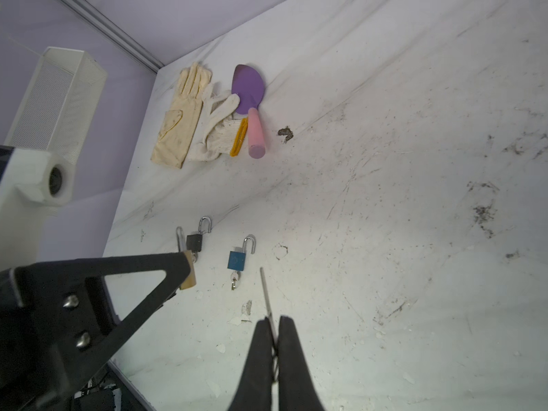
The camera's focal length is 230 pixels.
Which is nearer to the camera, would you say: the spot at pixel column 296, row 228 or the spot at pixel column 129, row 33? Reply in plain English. For the spot at pixel column 296, row 228 versus the spot at pixel column 129, row 33, closer to the camera is the spot at pixel column 296, row 228.
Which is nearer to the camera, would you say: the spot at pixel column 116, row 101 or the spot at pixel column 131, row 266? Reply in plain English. For the spot at pixel column 116, row 101 versus the spot at pixel column 131, row 266, closer to the camera is the spot at pixel column 131, row 266.
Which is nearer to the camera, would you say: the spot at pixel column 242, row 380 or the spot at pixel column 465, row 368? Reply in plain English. For the spot at pixel column 242, row 380 versus the spot at pixel column 465, row 368, closer to the camera is the spot at pixel column 242, row 380.
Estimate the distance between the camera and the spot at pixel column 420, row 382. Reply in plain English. In camera coordinates, the spot at pixel column 420, row 382 has a depth of 20.7 cm.
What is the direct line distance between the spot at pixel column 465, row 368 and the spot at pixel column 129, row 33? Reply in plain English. The segment joining the spot at pixel column 465, row 368 and the spot at pixel column 129, row 33 has a length of 93.1 cm.
